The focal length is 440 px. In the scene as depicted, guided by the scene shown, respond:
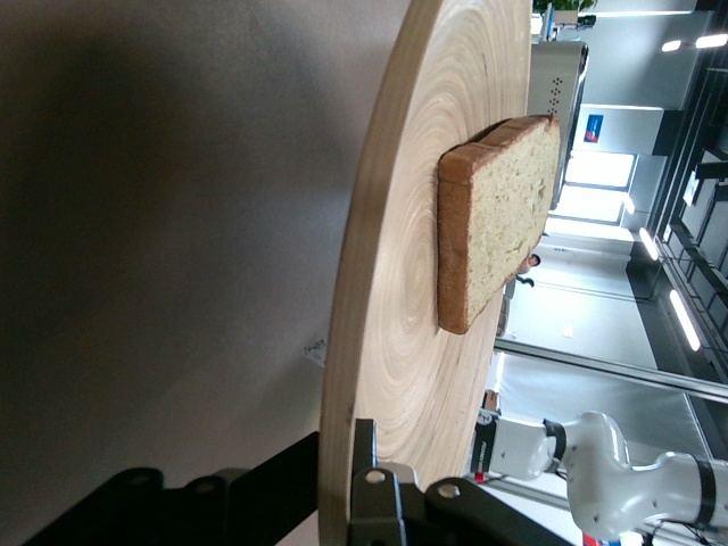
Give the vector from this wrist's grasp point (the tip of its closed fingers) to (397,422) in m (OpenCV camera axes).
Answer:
(0.024, 0.002, 0.033)

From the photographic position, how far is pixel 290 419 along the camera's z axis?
0.320 metres

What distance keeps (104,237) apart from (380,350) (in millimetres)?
108

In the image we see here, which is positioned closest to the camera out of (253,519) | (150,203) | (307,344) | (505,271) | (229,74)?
(253,519)

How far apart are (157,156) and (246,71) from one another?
70mm

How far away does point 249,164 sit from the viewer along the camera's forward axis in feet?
0.740

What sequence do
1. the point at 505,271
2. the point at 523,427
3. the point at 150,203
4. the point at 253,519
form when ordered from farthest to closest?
the point at 523,427 → the point at 505,271 → the point at 150,203 → the point at 253,519

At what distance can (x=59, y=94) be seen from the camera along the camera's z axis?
0.132m

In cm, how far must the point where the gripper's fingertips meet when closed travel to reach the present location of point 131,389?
8.8

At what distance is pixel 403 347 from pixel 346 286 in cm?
8.6

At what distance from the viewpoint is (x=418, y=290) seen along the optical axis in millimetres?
194

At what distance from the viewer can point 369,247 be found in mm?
108

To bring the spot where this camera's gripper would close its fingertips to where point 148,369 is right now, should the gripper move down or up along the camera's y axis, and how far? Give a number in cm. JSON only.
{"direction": "up", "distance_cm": 2.4}

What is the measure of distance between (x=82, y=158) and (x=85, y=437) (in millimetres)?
100

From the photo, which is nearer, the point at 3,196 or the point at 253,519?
the point at 253,519

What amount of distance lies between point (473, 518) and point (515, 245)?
0.172 metres

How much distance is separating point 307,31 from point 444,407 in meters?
0.234

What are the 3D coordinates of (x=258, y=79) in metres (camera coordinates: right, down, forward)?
(-0.055, -0.100, 0.221)

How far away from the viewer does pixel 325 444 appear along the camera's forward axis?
0.112 meters

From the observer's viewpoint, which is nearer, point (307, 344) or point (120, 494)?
point (120, 494)

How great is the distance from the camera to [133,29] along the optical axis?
15.1 cm

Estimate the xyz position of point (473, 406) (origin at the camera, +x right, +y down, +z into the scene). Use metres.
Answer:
(0.077, 0.093, 0.320)

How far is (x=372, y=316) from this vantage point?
0.159 metres

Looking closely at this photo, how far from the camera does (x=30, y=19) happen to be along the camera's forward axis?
0.122 meters

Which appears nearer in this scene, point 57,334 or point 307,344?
point 57,334

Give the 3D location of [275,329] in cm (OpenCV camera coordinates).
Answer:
(-5.8, 3.2, 27.8)

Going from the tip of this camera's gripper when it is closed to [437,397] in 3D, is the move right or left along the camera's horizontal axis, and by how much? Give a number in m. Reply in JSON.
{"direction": "right", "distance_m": 0.048}
